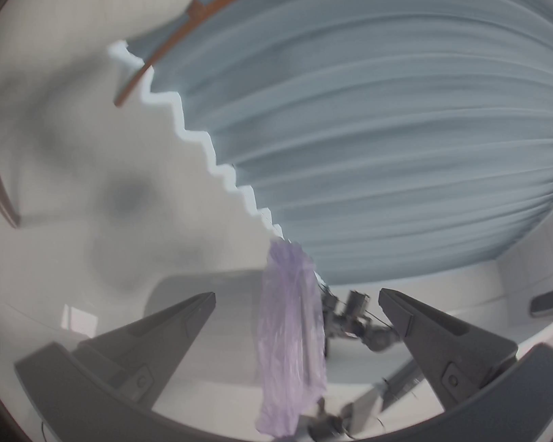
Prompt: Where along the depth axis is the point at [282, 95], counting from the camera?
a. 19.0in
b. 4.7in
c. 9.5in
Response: a

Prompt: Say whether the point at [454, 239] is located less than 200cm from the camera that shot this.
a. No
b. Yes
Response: b

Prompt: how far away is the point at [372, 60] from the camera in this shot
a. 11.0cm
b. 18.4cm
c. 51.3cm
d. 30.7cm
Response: d

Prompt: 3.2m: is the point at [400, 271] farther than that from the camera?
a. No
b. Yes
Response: a

